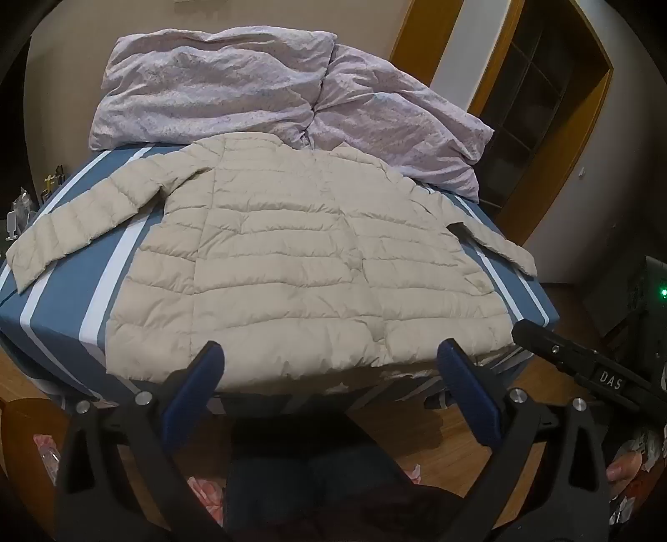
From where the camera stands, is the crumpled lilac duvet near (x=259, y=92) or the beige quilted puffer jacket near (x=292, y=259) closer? The beige quilted puffer jacket
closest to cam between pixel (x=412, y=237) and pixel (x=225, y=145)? Pixel (x=412, y=237)
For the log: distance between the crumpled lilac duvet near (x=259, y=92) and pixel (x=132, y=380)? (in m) Around 0.638 m
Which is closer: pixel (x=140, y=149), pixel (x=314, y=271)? Pixel (x=314, y=271)
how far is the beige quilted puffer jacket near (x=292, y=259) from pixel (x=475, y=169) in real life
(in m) Around 1.598 m
